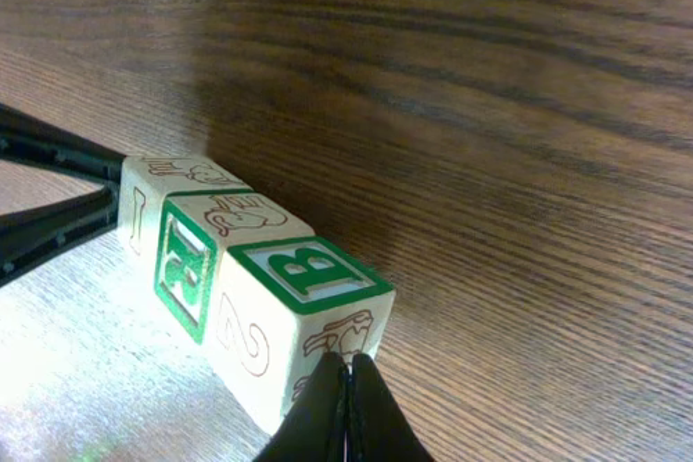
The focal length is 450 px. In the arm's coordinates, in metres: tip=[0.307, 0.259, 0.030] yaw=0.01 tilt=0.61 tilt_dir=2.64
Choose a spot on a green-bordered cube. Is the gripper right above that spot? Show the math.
Green-bordered cube: at (301, 303)
Where the gripper would land: (414, 317)
Gap right in the image: about -0.006 m
Gap up in the image: about 0.017 m
Image right, in the arm's axes = (cos(yaw), sin(yaw)) = (cos(0.01), sin(0.01)) = (1.000, 0.010)
Image up, in the arm's axes = (-sin(yaw), cos(yaw)) = (-0.010, 1.000)
Move = gap right * image right + gap up * image up = -0.006 * (1.000, 0.010) + 0.017 * (-0.010, 1.000) = (-0.006, 0.017) m
Goal = tip + move = (0.307, 0.259) + (-0.006, 0.017) = (0.301, 0.276) m
Distance to move = sqrt((-0.006)^2 + 0.017^2) = 0.018 m
Lined up (within 0.02 m)? 0.018 < 0.02, so yes
